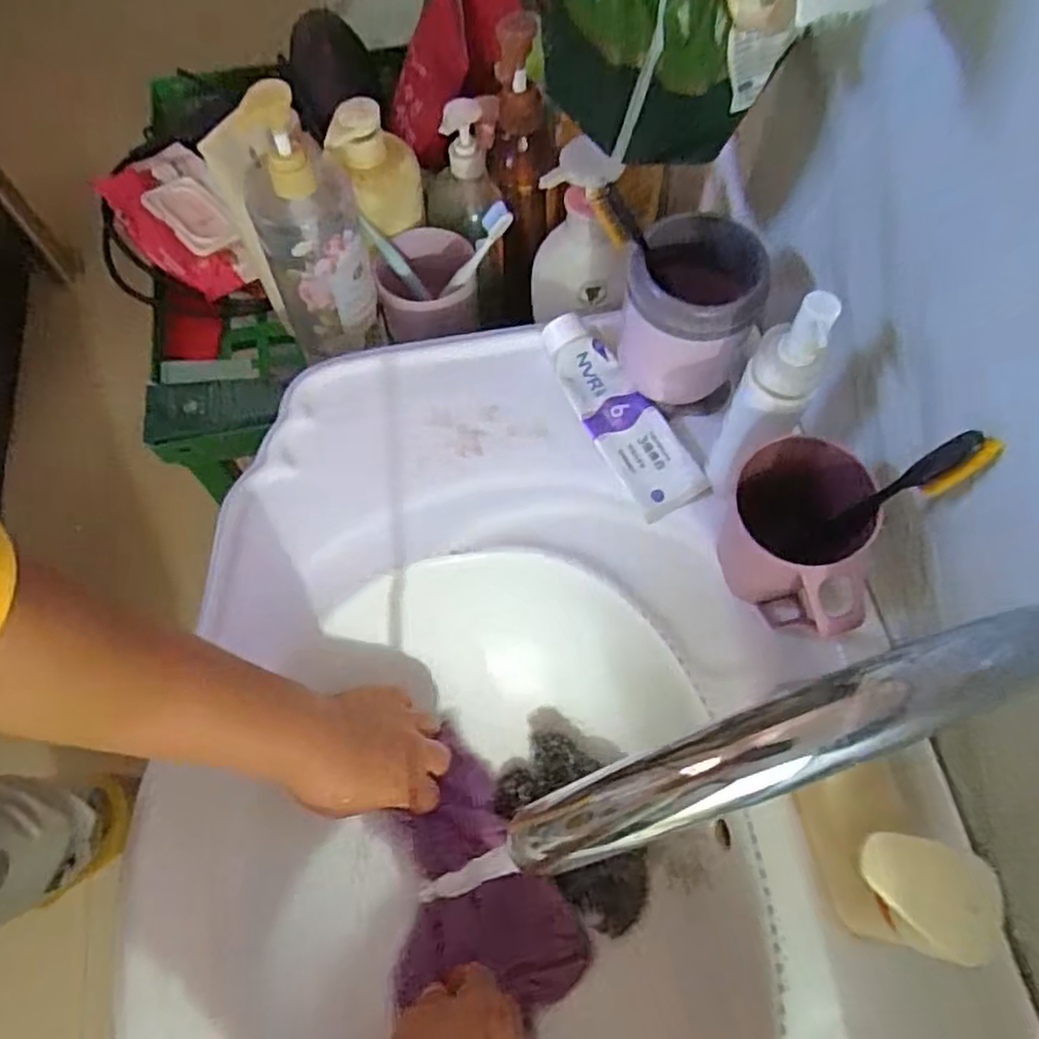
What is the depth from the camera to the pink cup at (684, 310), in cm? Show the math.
Opposite edges: (693, 213), (693, 405)
Physical span across the line of sight ≈ 13.0 cm
Apparent span = 405 - 213 = 192 px
Focal length ≈ 730 px
Depth = focal length * physical span / apparent span = 730 * 13.0 / 192 = 49.4 cm
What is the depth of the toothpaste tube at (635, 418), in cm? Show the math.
Opposite edges: (551, 322), (683, 506)
Physical span across the line of sight ≈ 16.6 cm
Apparent span = sqrt((683 - 551)^2 + (506 - 322)^2) = 226 px
Depth = focal length * physical span / apparent span = 730 * 16.6 / 226 = 53.6 cm
